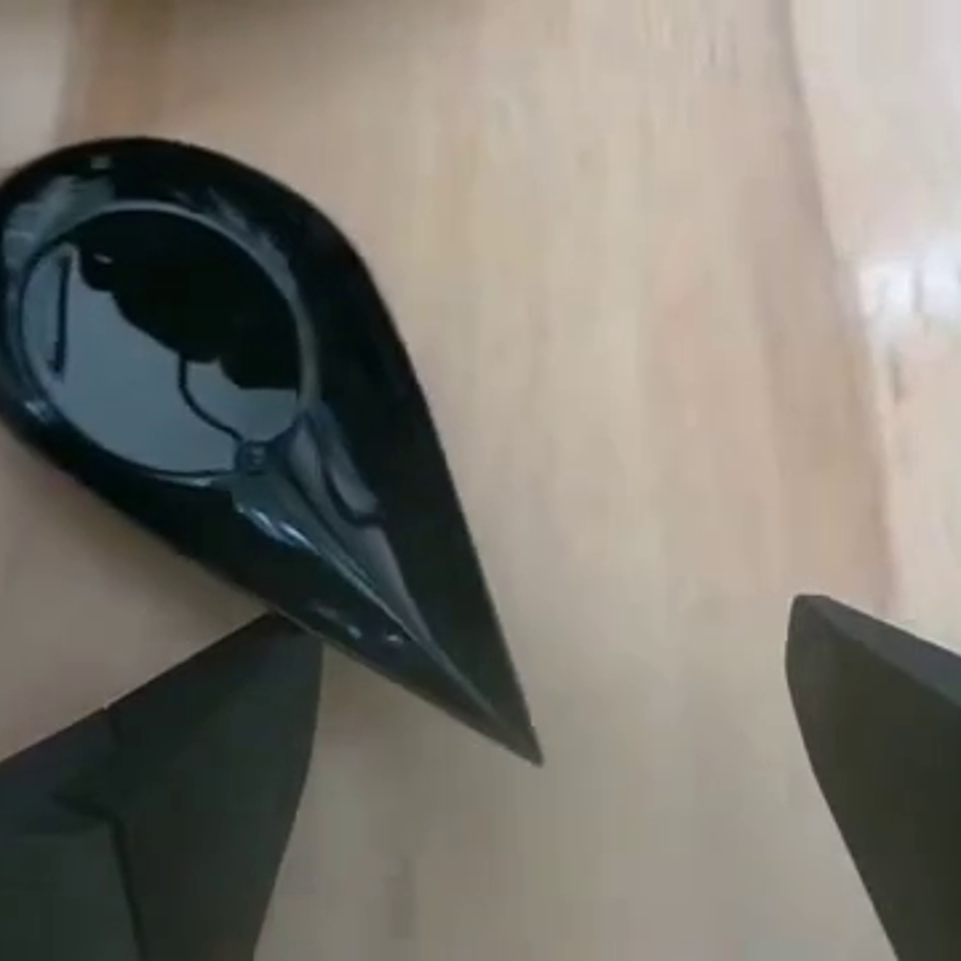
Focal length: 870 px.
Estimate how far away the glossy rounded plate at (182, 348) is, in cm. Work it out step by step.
Real size ~ 3.8 cm
Edge pixels: (206, 563), (380, 297)
Size in pixels = sqrt((380 - 206)**2 + (563 - 297)**2) = 318 px
Distance = focal length * real size / size in pixels = 870 * 3.8 / 318 = 10.4 cm
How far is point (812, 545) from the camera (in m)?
0.146
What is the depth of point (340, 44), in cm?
14.5
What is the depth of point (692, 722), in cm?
12.9
